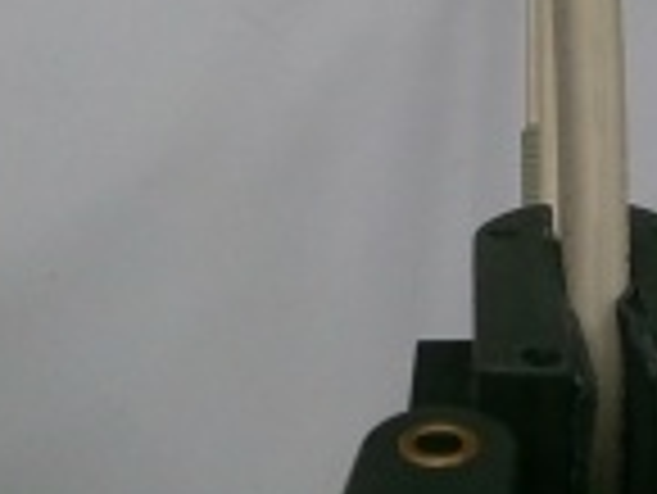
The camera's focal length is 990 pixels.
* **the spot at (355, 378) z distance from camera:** 24.5 cm.
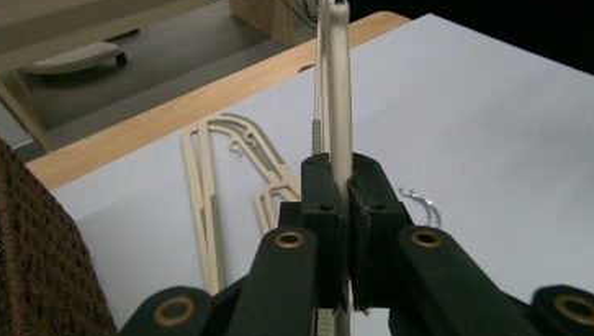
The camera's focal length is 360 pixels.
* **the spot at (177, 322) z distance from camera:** 5.4 cm.
